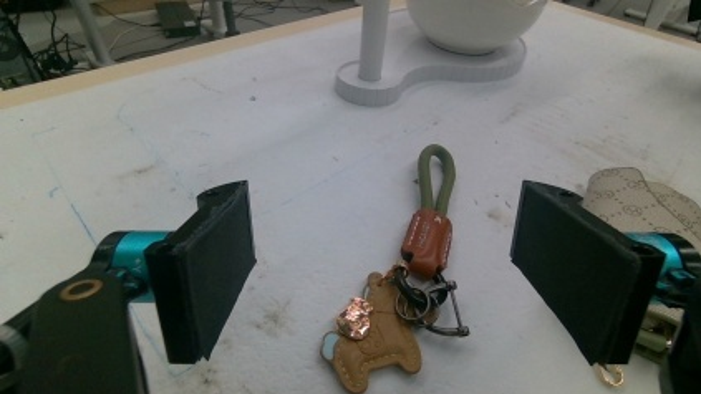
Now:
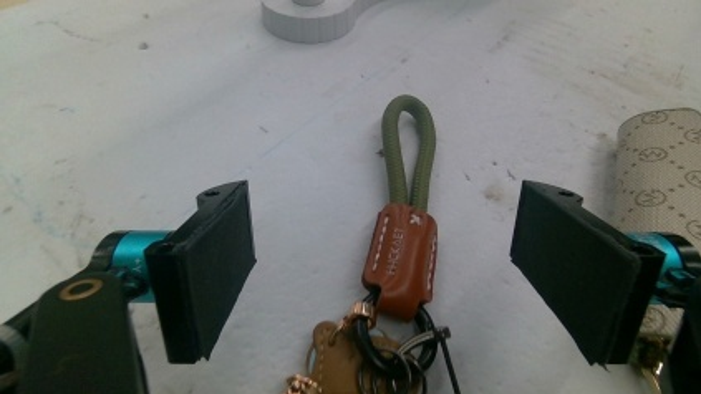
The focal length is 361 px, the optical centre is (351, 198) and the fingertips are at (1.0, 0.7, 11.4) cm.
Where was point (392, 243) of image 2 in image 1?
[422, 231]
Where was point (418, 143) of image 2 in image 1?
[442, 177]
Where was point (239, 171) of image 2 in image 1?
[318, 183]
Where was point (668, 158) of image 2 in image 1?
[614, 197]
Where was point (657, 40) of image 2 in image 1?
[631, 125]
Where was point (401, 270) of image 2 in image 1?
[427, 248]
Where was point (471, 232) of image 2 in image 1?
[476, 236]
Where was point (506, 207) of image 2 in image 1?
[502, 224]
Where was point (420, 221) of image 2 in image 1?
[441, 220]
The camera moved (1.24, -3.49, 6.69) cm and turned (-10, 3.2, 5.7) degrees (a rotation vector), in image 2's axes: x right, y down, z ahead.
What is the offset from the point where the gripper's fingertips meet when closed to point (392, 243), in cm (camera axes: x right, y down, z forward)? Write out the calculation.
In image 1: (422, 231)
Lens distortion: small
Without the rotation = (422, 231) rotated by (10, -3.2, -5.7) degrees = (401, 162)
Disparity in y = 162 - 243 = -81 px
Pixels from centre = 162 - 198 = -36 px
Depth = (focal length × move down - pixels from centre × move ahead) / disparity = (361 × (-3.49) - (-36) × 6.69) / (-81) = (-1259.89 - (-240.84)) / (-81) = -1019.05 / (-81) = 12.6 cm
Right of the camera = (x - centre x) × depth / focal length = (392 - 351) × 12.6 / 361 = 1.4 cm
Down from the camera = (y - centre y) × depth / focal length = (243 - 198) × 12.6 / 361 = 1.6 cm
Offset = (right, down, depth) - fingertips = (1.4, 1.6, 12.6) - (1.0, 0.7, 11.4) = (0.4, 0.9, 1.2) cm
Between the fingers? maybe
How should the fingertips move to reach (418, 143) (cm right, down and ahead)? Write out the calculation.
In image 1: (442, 177)
Lens distortion: small
Without the rotation = (442, 177) rotated by (10, -3.2, -5.7) degrees = (417, 105)
Disparity in y = 105 - 143 = -38 px
Pixels from centre = 105 - 198 = -93 px
Depth = (focal length × move down - pixels from centre × move ahead) / disparity = (361 × (-3.49) - (-93) × 6.69) / (-38) = (-1259.89 - (-622.17)) / (-38) = -637.72 / (-38) = 16.8 cm
Right of the camera = (x - centre x) × depth / focal length = (418 - 351) × 16.8 / 361 = 3.1 cm
Down from the camera = (y - centre y) × depth / focal length = (143 - 198) × 16.8 / 361 = -2.6 cm
Offset = (right, down, depth) - fingertips = (3.1, -2.6, 16.8) - (1.0, 0.7, 11.4) = (2.1, -3.3, 5.4) cm
Between the fingers? no
